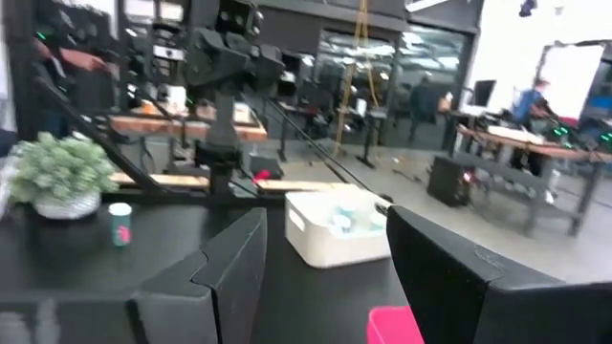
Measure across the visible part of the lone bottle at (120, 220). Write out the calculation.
Real span ≈ 6.9 cm
Edges: (120, 203), (120, 246)
Span in pixels = 246 - 203 = 43 px
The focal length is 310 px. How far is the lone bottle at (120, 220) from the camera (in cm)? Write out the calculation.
Depth = focal length * real span / span in pixels = 310 * 6.9 / 43 = 49.7 cm
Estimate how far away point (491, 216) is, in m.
3.39
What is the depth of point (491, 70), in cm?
441.0
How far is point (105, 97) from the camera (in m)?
2.00
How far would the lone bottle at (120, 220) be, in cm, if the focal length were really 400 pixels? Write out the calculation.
Depth = focal length * real span / span in pixels = 400 * 6.9 / 43 = 64.2 cm
